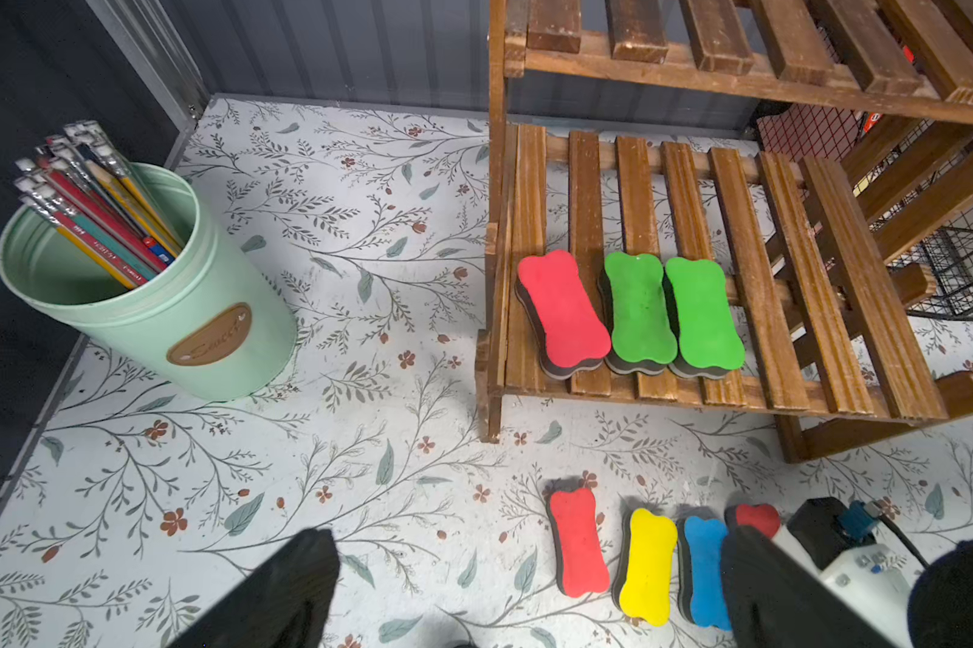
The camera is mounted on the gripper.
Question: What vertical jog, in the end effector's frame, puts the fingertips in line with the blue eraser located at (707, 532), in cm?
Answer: Down 20.8 cm

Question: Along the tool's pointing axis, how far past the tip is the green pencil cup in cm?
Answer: 18.6 cm

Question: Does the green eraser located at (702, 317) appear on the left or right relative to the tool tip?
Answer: Right

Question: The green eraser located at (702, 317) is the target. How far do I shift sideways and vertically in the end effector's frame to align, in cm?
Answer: Right 10.7 cm; down 2.3 cm

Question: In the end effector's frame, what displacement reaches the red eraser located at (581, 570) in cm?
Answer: Right 4.5 cm; down 21.3 cm; forward 13.2 cm

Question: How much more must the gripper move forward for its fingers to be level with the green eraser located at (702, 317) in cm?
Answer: 15.3 cm

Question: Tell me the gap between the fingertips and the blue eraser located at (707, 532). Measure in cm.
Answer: 30.1 cm

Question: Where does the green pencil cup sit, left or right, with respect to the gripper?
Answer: Left

